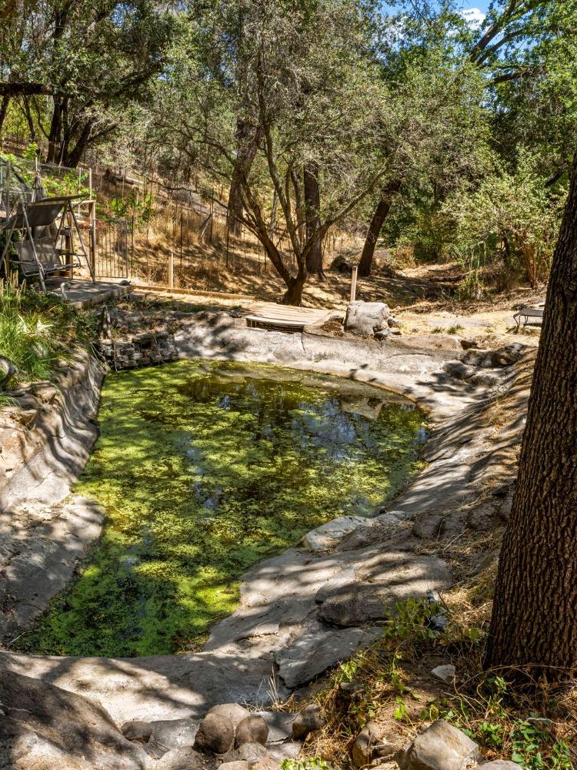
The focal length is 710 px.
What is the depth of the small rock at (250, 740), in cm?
293.8
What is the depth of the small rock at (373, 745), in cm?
252.1
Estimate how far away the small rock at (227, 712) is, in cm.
305.6
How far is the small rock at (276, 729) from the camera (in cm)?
308.0
